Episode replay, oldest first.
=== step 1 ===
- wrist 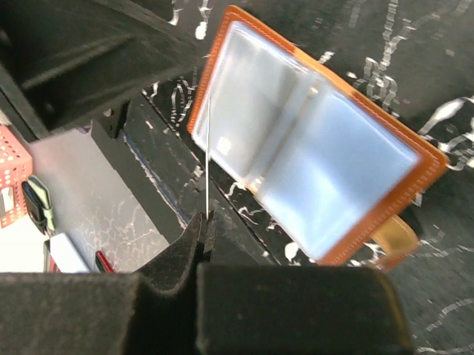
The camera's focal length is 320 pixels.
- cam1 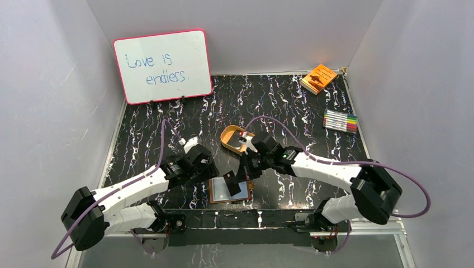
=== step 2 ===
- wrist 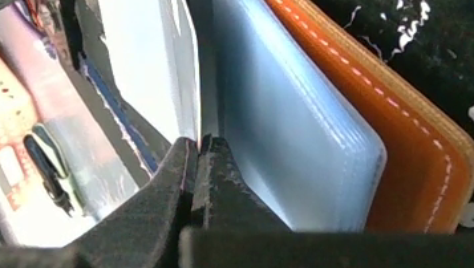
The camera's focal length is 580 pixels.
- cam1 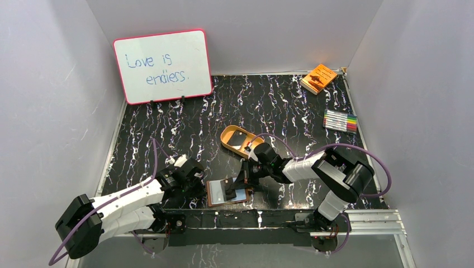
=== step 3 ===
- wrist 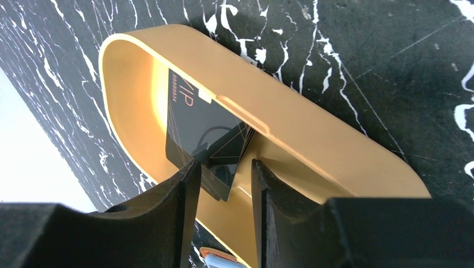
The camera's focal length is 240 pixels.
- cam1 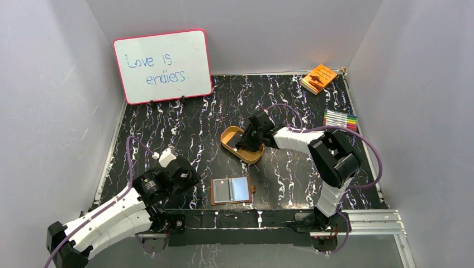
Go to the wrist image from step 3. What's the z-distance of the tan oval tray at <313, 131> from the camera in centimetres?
approximately 9.5 cm
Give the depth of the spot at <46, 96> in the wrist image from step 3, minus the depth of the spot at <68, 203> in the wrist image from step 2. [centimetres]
-35.9 cm
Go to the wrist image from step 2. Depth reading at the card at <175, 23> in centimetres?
approximately 14.0 cm
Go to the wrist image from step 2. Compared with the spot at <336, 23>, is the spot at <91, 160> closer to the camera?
no
